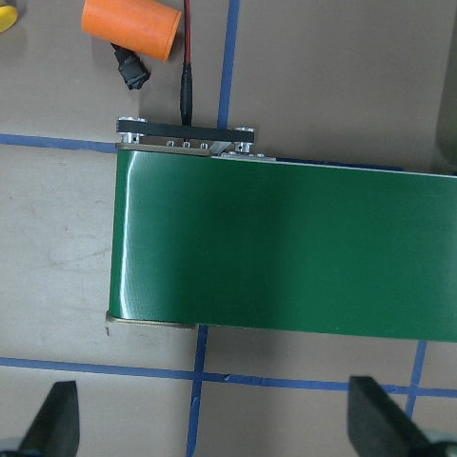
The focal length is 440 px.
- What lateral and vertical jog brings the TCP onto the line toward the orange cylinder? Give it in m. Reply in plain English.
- In the plane at right angles to the fingers, the tool must move to align with the orange cylinder by 0.043 m left and 0.207 m up.
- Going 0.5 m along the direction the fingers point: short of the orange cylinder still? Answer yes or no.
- no
